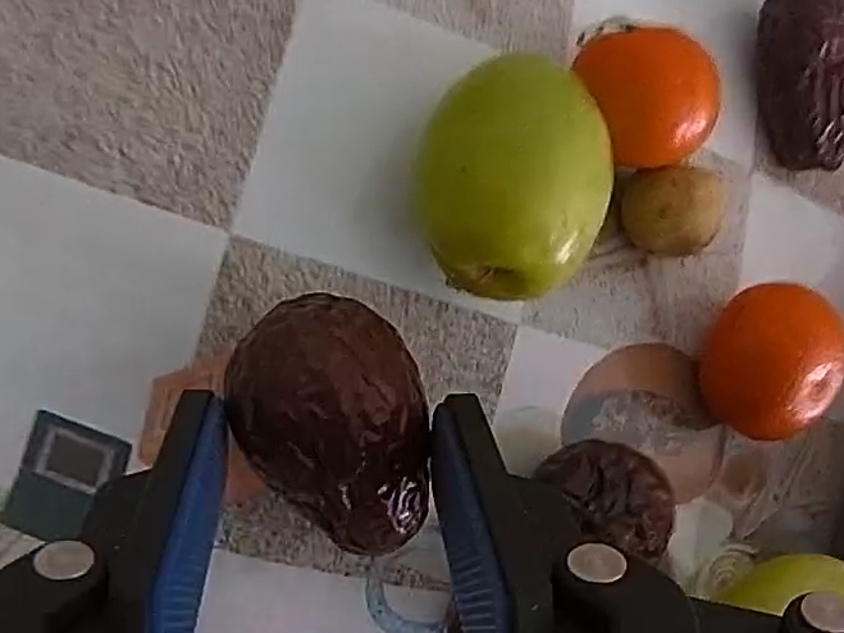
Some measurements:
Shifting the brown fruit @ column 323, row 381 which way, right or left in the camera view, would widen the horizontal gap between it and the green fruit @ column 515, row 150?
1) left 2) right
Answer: 1)
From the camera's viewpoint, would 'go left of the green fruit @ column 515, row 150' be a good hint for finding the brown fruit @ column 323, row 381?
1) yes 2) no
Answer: 1)
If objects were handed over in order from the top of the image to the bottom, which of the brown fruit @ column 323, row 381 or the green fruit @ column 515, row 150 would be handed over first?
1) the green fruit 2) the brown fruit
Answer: 1)
